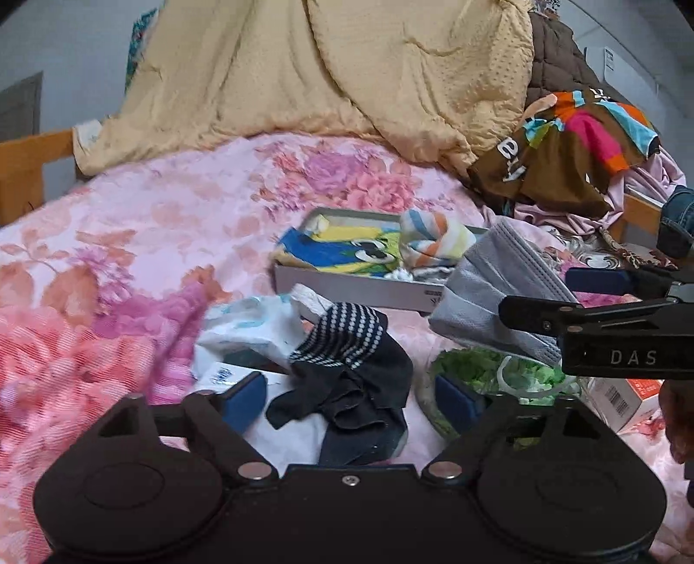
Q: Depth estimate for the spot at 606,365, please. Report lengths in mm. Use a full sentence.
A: The spot at 606,365 appears at a camera distance of 96 millimetres.
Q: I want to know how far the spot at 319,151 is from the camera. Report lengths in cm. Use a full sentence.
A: The depth of the spot at 319,151 is 63 centimetres.
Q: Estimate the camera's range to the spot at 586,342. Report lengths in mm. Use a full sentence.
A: The distance from the camera to the spot at 586,342 is 105 millimetres.
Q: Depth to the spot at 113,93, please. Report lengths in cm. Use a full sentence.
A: The camera sees the spot at 113,93 at a depth of 77 centimetres.
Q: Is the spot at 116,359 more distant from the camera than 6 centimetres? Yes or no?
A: Yes
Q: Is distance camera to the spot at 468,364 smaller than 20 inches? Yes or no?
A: Yes
